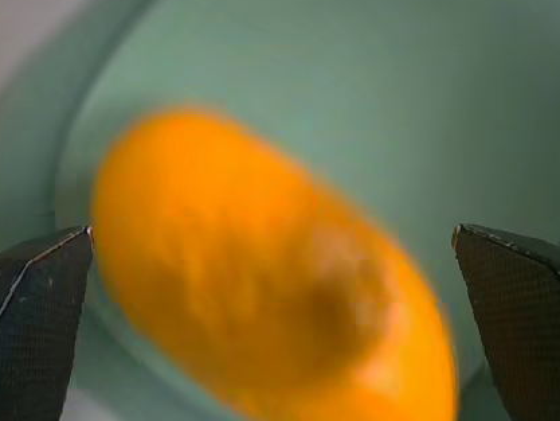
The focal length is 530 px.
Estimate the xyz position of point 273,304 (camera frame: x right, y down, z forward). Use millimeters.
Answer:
(-2, 20, 116)

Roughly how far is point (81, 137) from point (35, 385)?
0.12 m

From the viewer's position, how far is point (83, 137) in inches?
6.71

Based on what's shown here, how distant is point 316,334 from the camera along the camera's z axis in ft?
0.38

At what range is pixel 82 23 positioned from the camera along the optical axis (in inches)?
7.29

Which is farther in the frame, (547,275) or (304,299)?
(304,299)

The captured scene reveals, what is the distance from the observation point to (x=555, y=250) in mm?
83

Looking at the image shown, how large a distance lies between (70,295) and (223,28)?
0.465 ft

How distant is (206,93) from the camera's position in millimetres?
188

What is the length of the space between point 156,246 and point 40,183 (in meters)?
0.07

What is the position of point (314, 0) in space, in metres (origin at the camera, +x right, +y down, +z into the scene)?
(0.014, -0.087, 0.218)

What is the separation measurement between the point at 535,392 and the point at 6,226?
0.474ft

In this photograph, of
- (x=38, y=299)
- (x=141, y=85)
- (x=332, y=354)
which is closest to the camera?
(x=38, y=299)

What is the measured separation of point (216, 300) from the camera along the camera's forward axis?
0.384 feet

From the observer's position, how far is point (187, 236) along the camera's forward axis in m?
0.12

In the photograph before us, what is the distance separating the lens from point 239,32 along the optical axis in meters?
0.20

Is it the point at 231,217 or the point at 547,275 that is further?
the point at 231,217

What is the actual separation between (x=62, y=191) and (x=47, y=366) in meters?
0.10

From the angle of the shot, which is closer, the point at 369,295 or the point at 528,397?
the point at 528,397

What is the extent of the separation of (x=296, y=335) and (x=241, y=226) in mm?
26

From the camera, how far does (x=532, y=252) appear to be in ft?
0.28

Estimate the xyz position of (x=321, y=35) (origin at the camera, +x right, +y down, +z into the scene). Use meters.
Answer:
(0.016, -0.070, 0.213)

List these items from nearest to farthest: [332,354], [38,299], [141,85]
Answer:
[38,299], [332,354], [141,85]
